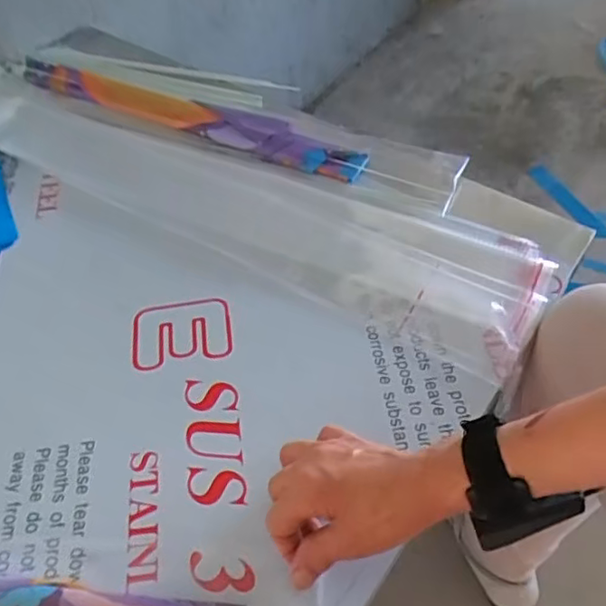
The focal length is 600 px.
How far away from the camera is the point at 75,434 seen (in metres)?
0.506

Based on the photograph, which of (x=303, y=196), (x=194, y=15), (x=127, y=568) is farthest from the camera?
(x=194, y=15)

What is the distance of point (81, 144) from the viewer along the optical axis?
73.2cm

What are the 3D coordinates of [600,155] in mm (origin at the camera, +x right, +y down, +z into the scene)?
(598, -298, 1202)

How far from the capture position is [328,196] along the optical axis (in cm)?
64.3

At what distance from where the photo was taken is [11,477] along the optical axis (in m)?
0.488

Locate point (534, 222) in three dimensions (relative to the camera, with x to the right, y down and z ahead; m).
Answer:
(0.236, -0.082, 0.608)

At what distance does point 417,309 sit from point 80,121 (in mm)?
505

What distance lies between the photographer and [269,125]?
710mm

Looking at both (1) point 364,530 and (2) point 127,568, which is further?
(2) point 127,568

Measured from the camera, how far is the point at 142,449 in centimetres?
49.5

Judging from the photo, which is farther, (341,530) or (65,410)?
(65,410)

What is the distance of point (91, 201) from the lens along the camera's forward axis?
26.56 inches

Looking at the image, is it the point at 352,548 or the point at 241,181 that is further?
the point at 241,181

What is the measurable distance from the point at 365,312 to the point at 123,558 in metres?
0.288

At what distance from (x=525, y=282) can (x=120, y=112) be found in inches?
21.00

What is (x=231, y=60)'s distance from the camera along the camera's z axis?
3.872 ft

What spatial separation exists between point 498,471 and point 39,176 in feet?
2.002

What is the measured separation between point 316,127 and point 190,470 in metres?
0.422

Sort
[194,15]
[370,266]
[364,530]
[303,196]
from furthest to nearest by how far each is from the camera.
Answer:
[194,15] > [303,196] > [370,266] > [364,530]

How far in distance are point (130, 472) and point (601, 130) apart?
123.8cm

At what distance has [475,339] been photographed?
1.743 ft

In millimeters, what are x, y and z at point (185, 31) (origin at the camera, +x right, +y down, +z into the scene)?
(-213, -494, 1087)
